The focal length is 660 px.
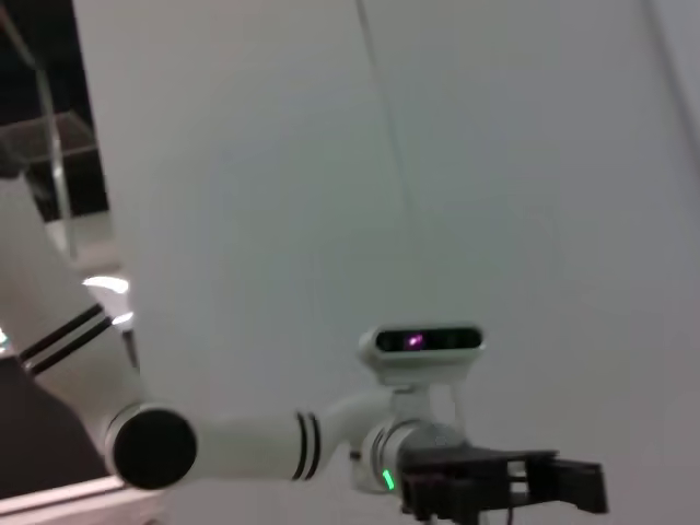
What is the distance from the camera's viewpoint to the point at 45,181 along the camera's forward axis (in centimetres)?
433.7

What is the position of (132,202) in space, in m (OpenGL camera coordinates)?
(-0.316, 0.086, -0.937)

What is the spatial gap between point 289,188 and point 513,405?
0.429m

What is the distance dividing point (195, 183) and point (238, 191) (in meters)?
0.063

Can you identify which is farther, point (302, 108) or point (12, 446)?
point (12, 446)

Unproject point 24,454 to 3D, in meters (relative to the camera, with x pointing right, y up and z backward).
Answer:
(-0.951, -0.544, -1.911)

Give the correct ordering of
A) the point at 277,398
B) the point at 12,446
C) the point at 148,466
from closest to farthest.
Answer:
1. the point at 148,466
2. the point at 277,398
3. the point at 12,446

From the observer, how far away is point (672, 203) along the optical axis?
0.939 m

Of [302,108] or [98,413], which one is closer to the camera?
[98,413]

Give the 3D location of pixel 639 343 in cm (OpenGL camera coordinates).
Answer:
(38.0, -10.8, -90.2)

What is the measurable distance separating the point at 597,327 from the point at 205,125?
2.034 feet

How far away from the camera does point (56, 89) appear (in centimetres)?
403.9

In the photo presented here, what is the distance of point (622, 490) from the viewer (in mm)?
863

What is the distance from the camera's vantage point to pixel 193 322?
90.6 centimetres

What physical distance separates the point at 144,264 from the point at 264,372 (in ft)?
0.736

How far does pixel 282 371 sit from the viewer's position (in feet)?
2.934

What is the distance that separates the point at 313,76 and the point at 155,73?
0.230m

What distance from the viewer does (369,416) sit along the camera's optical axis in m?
0.622

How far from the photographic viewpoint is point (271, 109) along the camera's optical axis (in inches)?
38.04

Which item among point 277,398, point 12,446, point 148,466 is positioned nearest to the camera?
point 148,466

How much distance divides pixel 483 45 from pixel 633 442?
593mm

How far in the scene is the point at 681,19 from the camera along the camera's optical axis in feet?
2.947

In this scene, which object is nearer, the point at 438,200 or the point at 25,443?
the point at 438,200
